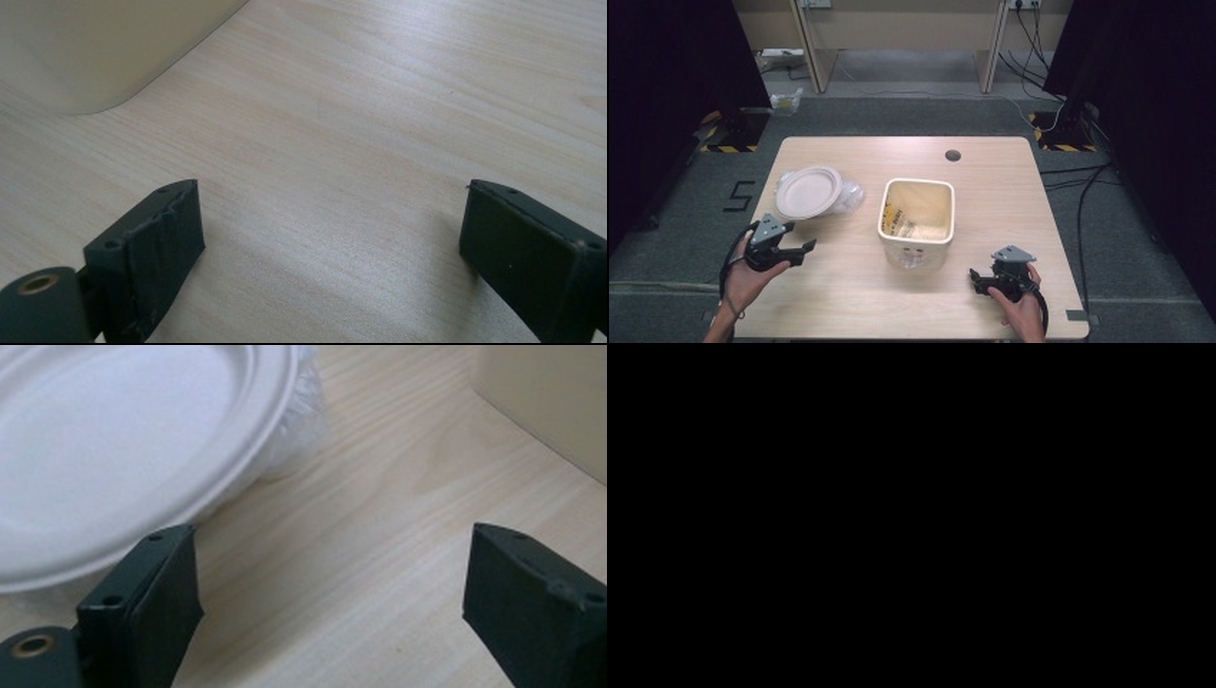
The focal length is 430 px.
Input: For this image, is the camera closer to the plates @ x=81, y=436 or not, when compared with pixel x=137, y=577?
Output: No.
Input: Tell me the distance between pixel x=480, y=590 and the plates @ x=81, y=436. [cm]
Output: 17.2 cm or so.
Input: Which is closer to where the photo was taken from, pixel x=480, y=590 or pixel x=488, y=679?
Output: Pixel x=480, y=590 is in front.
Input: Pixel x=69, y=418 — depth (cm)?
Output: That's 19.4 cm.
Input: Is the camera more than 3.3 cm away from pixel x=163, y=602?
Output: Yes.
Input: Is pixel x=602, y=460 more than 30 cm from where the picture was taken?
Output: No.
